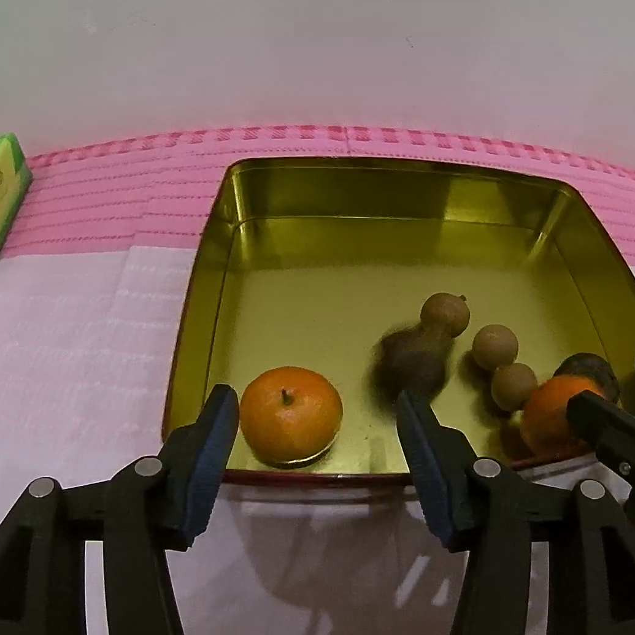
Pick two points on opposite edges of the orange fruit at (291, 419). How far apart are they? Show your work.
True size: about 3.8 cm
Edge pixels: (280, 367), (301, 460)
Size in pixels = sqrt((301 - 280)^2 + (460 - 367)^2) = 95 px
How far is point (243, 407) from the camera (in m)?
0.142
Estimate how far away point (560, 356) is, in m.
0.185
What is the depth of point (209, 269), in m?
0.179
